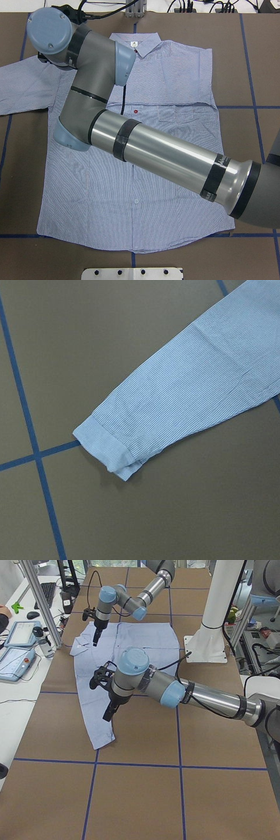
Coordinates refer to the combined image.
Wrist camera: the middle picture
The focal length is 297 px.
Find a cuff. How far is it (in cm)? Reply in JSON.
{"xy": [109, 447], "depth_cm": 45.9}
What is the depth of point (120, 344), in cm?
52.2
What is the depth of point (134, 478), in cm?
46.2
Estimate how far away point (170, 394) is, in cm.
49.6
